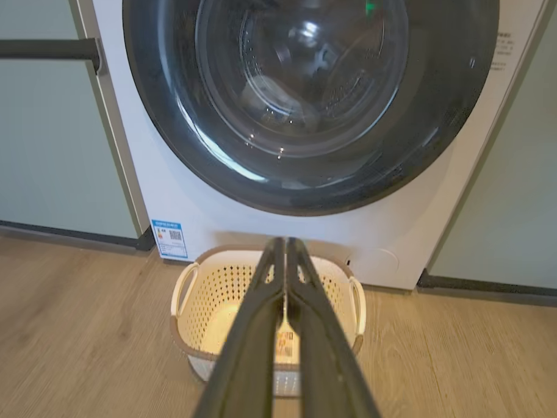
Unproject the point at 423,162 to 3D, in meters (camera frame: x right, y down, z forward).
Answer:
(0.211, -0.067, 0.430)

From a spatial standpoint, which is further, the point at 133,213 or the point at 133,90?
the point at 133,213

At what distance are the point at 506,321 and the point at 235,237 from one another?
62.5cm

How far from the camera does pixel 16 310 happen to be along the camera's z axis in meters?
0.650

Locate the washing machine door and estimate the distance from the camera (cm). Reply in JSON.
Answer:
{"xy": [310, 82], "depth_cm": 44.2}

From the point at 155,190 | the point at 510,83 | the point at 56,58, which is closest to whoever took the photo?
the point at 510,83

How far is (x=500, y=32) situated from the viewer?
0.352 m

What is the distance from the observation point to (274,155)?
19.91 inches

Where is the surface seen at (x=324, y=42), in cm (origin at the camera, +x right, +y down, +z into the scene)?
(6.3, -23.1, 40.5)

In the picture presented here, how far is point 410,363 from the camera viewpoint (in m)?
0.558

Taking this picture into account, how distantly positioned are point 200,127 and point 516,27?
0.458 meters

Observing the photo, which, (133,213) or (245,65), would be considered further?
(133,213)

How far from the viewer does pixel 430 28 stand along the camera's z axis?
0.343 metres

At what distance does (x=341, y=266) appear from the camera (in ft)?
1.811

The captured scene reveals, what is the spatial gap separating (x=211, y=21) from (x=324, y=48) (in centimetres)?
16.5

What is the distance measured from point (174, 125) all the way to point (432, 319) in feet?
2.103

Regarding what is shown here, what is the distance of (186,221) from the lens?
636mm

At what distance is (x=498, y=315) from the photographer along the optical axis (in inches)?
25.65
